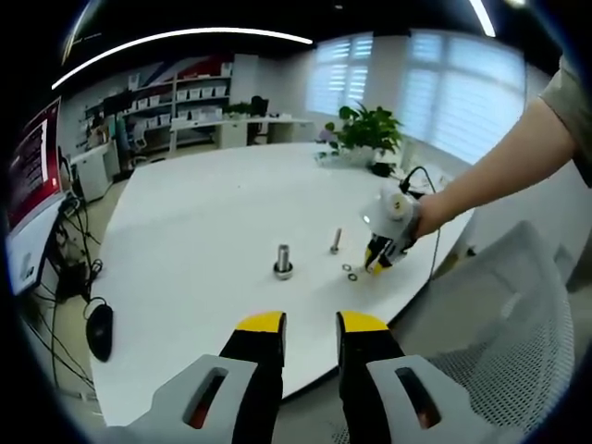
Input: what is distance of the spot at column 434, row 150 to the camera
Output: 1.96 m
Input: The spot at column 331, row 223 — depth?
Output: 0.52 m
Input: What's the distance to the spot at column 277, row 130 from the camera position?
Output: 3.61 m
